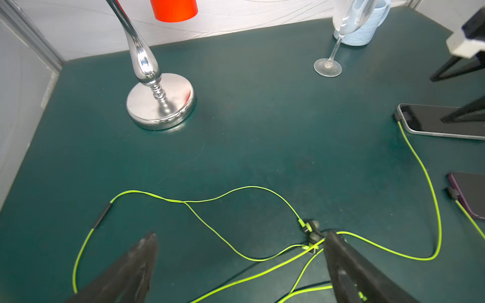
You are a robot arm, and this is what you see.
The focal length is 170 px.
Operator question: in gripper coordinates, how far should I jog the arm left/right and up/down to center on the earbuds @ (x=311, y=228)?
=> right: 10.1cm and down: 11.8cm
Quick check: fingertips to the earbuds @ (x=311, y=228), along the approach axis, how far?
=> 10.4cm
